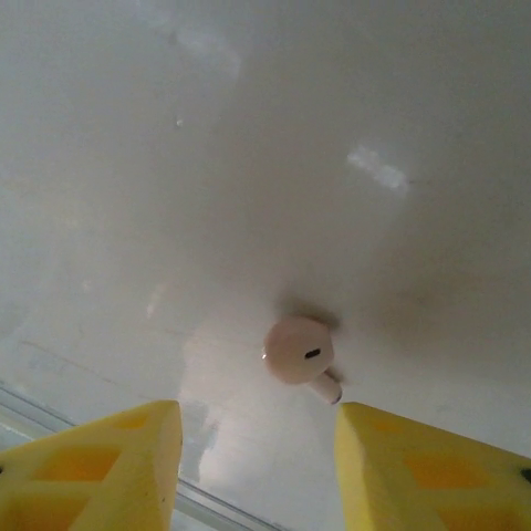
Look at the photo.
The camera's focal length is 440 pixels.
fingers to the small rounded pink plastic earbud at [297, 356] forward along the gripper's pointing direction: 0.9 centimeters
